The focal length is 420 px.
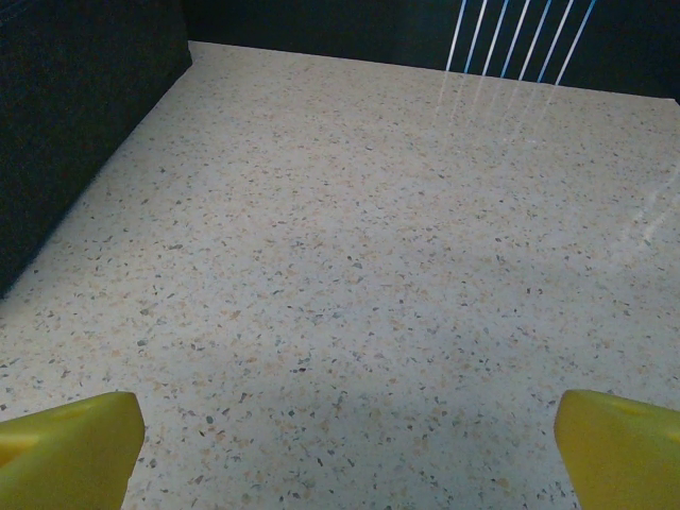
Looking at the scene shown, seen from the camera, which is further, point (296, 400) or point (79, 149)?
point (79, 149)

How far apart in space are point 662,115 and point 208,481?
1.568ft

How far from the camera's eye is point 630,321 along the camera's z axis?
21.8 centimetres

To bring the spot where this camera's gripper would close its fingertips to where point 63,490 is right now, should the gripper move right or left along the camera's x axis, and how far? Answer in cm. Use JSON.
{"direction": "left", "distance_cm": 4.9}

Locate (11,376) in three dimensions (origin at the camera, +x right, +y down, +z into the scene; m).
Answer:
(-0.139, 0.050, 0.174)

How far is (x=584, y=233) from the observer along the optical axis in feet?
0.868

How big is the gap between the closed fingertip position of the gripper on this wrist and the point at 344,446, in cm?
8.2

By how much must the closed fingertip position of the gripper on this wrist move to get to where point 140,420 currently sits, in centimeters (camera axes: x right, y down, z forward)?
(-4.8, 0.3, 0.2)

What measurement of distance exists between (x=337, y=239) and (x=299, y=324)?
0.205ft

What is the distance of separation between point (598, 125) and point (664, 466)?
0.381 meters

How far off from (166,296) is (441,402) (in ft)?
0.462

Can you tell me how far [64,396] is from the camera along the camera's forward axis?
170mm

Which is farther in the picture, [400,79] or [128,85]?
[400,79]

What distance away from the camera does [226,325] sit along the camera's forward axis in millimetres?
199

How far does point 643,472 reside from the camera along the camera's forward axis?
0.068 meters

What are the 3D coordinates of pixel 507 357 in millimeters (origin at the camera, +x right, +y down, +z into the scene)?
(79, 47, 198)

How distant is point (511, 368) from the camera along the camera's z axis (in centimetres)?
19.4

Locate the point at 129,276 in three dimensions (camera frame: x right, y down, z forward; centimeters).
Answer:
(-11.0, 0.9, 21.4)

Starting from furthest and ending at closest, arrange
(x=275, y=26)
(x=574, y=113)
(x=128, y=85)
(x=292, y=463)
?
(x=275, y=26) → (x=574, y=113) → (x=128, y=85) → (x=292, y=463)

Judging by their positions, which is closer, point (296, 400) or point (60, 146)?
point (296, 400)

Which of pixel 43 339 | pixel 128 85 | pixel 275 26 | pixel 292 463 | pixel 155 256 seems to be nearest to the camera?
pixel 292 463

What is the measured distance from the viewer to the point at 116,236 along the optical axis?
233 millimetres

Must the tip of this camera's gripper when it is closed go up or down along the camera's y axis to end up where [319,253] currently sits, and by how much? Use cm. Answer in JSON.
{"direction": "up", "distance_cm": 3.8}

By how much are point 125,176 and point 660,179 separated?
38.6 cm

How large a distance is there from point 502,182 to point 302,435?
0.728 ft

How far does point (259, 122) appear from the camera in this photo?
32.7 centimetres

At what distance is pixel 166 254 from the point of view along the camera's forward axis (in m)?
0.226
